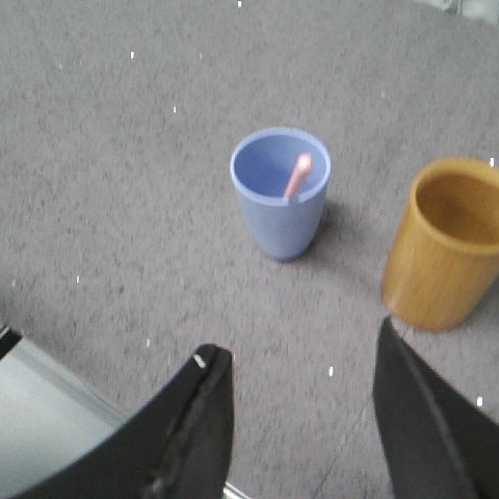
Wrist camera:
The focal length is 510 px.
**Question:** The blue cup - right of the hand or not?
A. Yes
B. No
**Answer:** B

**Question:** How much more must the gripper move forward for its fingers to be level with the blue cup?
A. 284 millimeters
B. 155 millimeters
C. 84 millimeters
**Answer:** A

